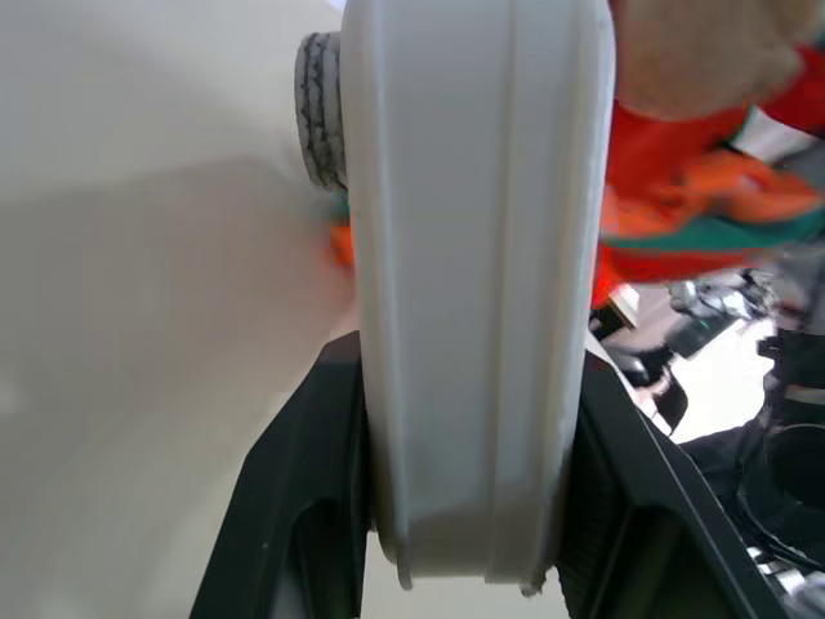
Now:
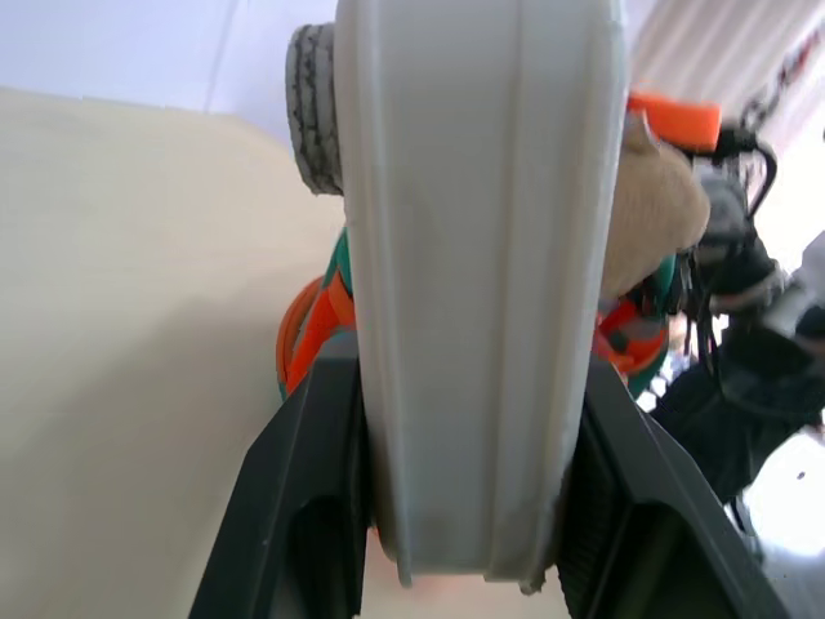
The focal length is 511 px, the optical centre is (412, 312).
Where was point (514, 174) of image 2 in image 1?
moved
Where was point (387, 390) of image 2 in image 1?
moved
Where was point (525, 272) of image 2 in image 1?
moved
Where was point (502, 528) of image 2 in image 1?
on the gripper
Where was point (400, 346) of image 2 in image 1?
moved
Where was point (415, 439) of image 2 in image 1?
moved
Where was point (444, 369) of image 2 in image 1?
moved
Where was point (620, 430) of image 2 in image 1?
on the gripper
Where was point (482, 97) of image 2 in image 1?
moved
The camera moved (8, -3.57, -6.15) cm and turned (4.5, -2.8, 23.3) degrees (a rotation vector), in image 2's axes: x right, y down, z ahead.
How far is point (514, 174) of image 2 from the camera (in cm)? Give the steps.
Match in image 1: it moved, so can't triangulate
Estimated depth ≈ 5.7 cm
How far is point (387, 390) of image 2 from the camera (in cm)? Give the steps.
Match in image 1: it moved, so can't triangulate
Estimated depth ≈ 6.2 cm
